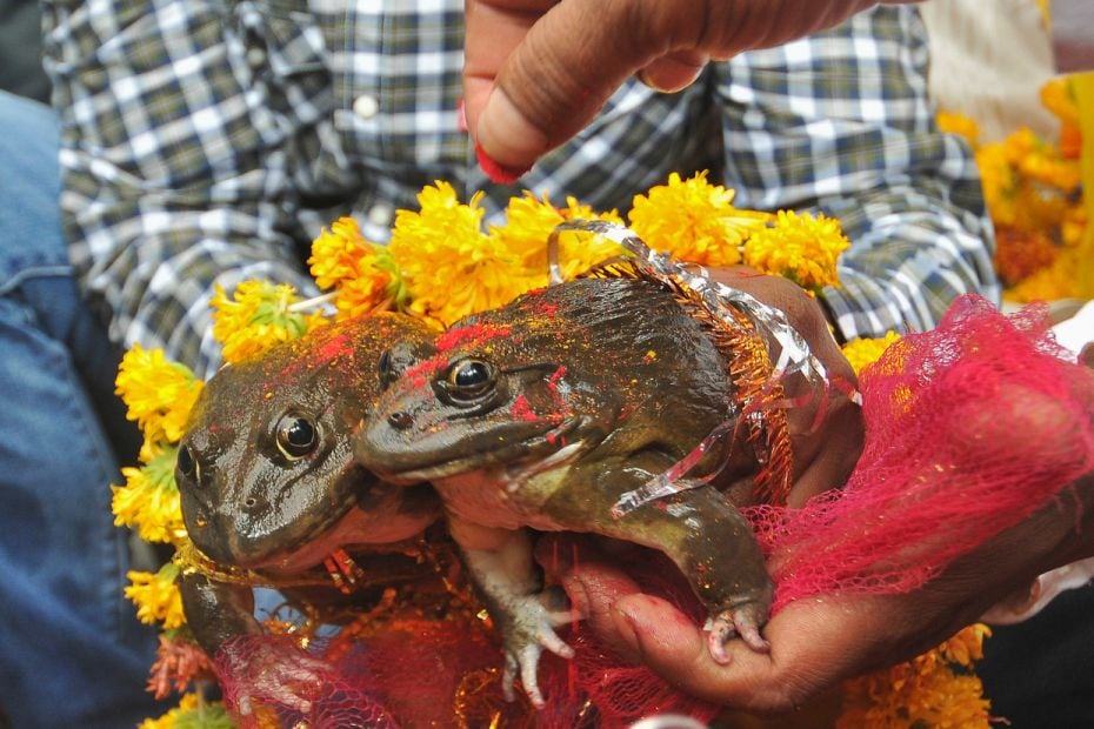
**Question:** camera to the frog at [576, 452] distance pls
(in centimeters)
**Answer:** 44.9 cm.

